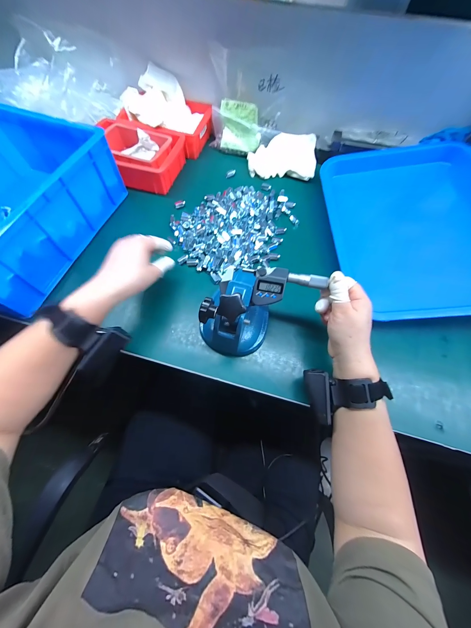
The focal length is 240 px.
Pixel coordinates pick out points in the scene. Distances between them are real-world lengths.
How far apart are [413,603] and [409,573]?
0.072ft

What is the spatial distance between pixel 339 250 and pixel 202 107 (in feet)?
1.550

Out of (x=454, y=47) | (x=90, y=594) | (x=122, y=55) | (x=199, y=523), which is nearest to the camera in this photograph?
(x=90, y=594)

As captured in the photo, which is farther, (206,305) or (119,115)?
(119,115)

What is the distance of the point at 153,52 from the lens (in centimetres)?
51.3

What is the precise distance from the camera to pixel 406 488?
285 millimetres

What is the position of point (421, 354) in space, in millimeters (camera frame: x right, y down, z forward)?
(296, 65, 377)

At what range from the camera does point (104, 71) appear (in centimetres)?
55.5

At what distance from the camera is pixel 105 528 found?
248mm

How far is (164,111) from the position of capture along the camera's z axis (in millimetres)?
568

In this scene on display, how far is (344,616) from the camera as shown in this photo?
22.4 cm

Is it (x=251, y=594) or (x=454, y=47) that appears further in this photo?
(x=454, y=47)

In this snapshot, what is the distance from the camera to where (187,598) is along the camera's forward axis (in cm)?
22.8

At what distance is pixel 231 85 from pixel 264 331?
532 mm

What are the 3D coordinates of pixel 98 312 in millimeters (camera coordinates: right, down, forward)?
(-180, -2, 309)

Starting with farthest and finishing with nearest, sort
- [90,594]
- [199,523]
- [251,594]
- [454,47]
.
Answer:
[454,47] → [199,523] → [251,594] → [90,594]

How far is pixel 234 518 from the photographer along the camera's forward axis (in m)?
0.299

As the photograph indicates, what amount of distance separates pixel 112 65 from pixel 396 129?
647mm

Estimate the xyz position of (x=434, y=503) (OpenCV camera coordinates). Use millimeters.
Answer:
(819, 777, 970)

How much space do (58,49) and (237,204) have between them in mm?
512

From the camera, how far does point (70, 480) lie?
16.52 inches

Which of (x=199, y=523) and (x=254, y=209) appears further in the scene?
(x=254, y=209)

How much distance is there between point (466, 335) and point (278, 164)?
0.504 meters
